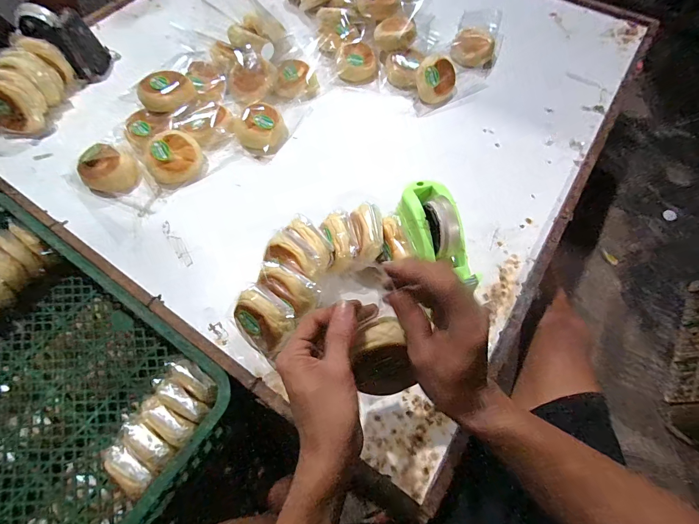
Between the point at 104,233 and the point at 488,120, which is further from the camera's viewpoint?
the point at 488,120

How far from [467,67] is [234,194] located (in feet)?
1.99

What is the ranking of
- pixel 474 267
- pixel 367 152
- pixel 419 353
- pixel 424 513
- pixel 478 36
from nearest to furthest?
pixel 419 353 < pixel 424 513 < pixel 474 267 < pixel 367 152 < pixel 478 36

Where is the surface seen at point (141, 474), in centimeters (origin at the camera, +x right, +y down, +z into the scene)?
(-28.4, 29.1, 45.0)

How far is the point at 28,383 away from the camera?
1.956 ft

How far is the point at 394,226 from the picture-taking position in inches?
18.88

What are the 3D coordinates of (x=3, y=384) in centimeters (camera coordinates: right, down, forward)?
(-62.2, 22.0, 59.2)

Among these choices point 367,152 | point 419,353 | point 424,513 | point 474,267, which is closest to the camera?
point 419,353

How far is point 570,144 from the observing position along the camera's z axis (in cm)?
67.2

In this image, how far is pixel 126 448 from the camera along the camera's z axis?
1.542ft

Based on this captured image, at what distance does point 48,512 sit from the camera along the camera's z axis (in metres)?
0.52

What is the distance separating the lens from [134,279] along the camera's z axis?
52.0cm

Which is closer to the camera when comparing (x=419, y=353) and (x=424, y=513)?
(x=419, y=353)

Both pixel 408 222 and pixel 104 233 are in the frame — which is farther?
pixel 104 233

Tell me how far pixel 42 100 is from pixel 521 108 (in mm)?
1003

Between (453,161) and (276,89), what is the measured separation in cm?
39.2

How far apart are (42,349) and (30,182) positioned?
1.018 feet

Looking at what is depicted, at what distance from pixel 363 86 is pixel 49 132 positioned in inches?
25.96

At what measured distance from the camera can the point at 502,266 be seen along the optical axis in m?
0.54

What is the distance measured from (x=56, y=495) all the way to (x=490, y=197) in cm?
88.1

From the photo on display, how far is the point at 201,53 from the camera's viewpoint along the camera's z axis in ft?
2.22

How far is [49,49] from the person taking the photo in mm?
683

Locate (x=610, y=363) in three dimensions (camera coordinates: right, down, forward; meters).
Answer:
(0.608, 0.237, 0.768)
